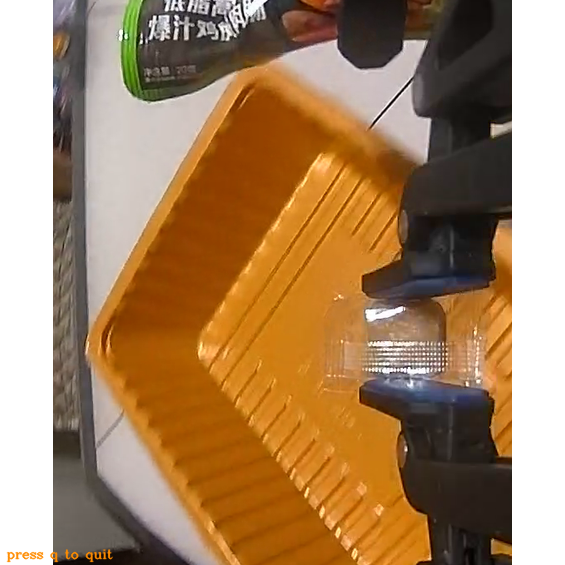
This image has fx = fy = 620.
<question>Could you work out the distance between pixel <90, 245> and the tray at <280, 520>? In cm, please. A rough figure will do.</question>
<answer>around 31 cm</answer>
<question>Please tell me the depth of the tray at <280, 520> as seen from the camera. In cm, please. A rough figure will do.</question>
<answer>around 32 cm</answer>
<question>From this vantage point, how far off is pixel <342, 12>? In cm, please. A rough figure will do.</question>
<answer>around 16 cm</answer>
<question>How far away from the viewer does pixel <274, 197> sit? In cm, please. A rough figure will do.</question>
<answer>around 38 cm</answer>
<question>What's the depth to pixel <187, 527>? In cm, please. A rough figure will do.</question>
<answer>around 41 cm</answer>
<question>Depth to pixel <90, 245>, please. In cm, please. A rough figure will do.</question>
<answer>around 52 cm</answer>
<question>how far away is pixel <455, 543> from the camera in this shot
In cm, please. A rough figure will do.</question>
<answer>around 9 cm</answer>
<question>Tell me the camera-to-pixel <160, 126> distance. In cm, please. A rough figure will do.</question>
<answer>around 48 cm</answer>
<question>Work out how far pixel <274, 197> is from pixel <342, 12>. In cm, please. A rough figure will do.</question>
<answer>around 22 cm</answer>
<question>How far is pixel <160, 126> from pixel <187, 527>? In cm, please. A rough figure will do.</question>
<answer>around 31 cm</answer>
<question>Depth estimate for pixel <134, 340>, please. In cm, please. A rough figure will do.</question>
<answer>around 39 cm</answer>
